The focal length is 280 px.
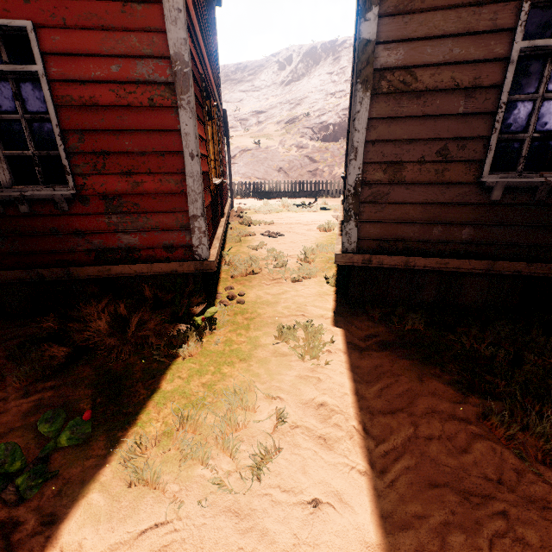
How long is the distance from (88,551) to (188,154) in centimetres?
318

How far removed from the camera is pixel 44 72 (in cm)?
263

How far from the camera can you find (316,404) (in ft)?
7.19

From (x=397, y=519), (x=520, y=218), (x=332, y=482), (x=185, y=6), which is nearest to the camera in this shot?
(x=397, y=519)

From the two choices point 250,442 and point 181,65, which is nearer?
point 250,442

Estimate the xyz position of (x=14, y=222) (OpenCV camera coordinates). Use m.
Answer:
(-2.93, -0.60, 3.09)

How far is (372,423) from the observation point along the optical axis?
2029 millimetres

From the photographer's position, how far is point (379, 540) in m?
1.38

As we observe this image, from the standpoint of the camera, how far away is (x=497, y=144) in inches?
113

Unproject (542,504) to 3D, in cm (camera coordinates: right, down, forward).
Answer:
(148, 126, 153)

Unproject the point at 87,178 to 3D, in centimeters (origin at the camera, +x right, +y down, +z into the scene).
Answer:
(-207, -107, 303)

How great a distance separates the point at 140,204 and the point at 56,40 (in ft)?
5.20

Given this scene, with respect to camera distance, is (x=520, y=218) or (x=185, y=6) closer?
(x=185, y=6)

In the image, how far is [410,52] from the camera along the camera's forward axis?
2.64 meters

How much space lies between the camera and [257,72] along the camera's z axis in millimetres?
47781

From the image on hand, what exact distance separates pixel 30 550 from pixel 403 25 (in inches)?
181

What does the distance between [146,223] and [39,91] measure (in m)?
1.62

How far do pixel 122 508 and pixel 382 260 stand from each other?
3130mm

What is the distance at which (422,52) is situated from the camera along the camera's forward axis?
2621 mm

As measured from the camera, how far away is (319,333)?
3.04 meters

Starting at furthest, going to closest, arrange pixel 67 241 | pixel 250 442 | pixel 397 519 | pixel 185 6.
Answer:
pixel 67 241, pixel 185 6, pixel 250 442, pixel 397 519

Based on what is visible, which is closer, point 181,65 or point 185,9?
point 181,65

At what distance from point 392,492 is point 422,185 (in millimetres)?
2814
